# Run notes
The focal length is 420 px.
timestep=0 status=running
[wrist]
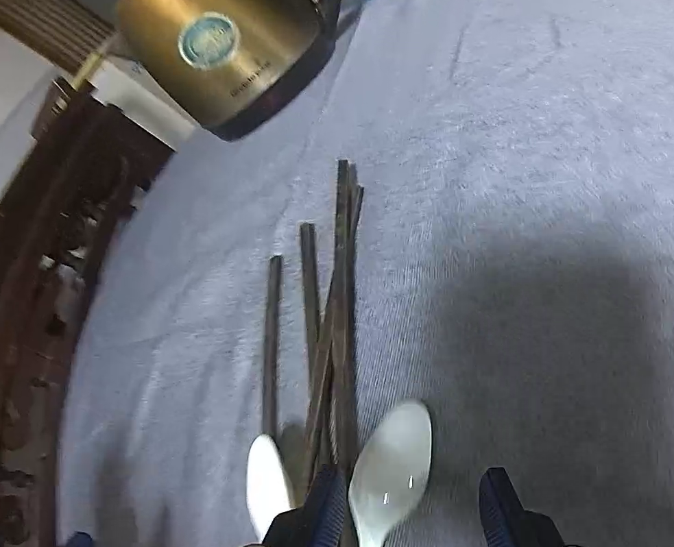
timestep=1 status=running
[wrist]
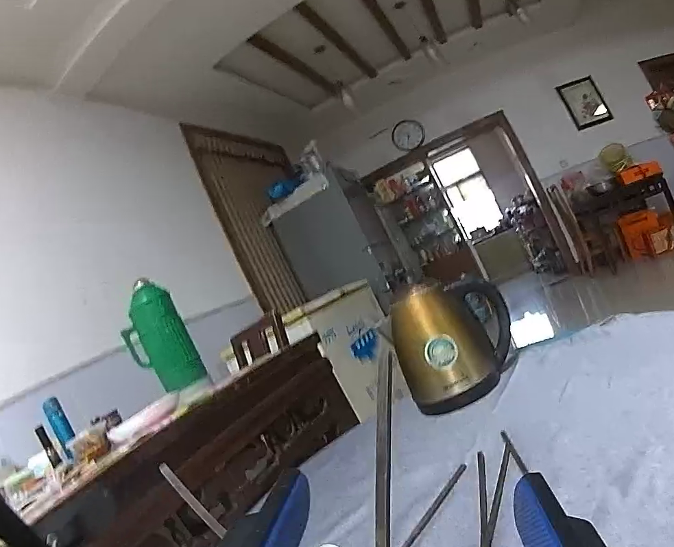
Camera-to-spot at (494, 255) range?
roughly 486.3 centimeters
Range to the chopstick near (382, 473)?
roughly 19.4 centimeters
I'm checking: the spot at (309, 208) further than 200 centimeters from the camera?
yep
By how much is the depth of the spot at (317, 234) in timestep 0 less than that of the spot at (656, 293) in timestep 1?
206.6 centimeters
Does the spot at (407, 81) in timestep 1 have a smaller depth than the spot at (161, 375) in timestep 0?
nope
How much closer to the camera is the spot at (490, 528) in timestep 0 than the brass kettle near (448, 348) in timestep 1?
55.7 centimeters
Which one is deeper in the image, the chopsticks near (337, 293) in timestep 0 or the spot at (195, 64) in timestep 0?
the spot at (195, 64) in timestep 0
